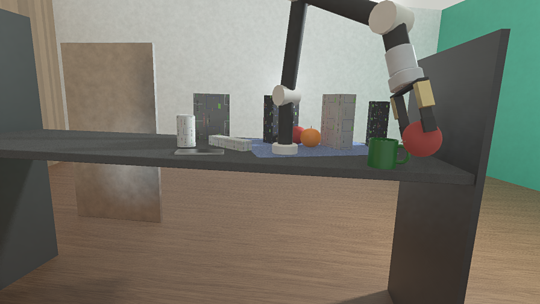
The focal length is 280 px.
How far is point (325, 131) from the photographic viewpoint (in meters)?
1.162

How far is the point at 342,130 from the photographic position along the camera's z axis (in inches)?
41.79

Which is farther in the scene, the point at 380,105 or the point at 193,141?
the point at 380,105

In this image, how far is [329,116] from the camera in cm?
112.5

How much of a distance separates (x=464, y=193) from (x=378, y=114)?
458 mm

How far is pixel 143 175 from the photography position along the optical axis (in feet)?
6.796

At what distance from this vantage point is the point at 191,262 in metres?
1.618

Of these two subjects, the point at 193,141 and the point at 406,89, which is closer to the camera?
the point at 406,89

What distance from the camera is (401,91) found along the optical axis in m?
0.616

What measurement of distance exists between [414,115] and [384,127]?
15.8 centimetres

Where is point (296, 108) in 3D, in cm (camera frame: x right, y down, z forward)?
(12.1, -19.5, 125.8)

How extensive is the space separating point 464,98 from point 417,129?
1.218ft

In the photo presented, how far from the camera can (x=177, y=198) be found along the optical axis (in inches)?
104.22

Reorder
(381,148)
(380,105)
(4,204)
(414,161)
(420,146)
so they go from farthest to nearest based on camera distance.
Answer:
(4,204) > (380,105) > (414,161) > (381,148) > (420,146)

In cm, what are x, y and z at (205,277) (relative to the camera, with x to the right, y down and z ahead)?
(-34.3, 66.9, 148.9)

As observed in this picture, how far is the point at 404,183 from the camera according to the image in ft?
4.147

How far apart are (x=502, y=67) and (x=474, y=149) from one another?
21.2cm
